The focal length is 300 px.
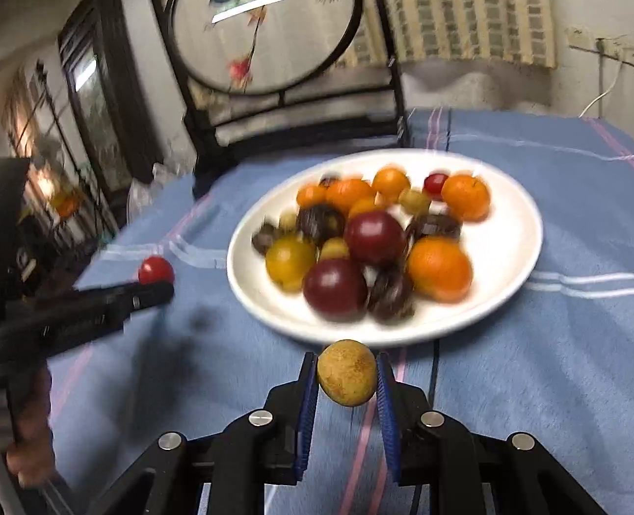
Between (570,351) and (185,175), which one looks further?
(185,175)

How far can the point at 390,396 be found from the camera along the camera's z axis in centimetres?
8.6

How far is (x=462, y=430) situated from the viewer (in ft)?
0.21

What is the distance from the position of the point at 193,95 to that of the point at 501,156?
0.50m

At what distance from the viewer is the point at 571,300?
0.502 ft

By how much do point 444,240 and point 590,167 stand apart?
1.060 ft

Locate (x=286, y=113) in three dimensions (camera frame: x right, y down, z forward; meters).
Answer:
(-0.134, -0.593, 1.142)

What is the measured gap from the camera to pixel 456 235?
207 mm

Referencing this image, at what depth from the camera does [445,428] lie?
6.6cm

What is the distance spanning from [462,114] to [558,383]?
52.7cm

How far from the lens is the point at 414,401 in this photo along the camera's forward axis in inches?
3.28

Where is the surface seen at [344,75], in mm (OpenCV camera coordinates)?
(75, -616, 881)

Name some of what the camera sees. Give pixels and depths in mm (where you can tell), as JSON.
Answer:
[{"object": "large round white ceramic plate", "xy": [508, 241], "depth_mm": 195}, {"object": "small round yellow-brown fruit", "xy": [347, 372], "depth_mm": 103}, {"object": "round embroidered panel", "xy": [267, 25]}]

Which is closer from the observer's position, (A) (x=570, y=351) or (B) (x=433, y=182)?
(A) (x=570, y=351)

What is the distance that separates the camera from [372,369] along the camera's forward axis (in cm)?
10.6

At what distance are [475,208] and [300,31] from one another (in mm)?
876

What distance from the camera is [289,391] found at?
0.09 m

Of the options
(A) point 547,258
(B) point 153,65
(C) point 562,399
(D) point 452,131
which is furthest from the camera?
(B) point 153,65
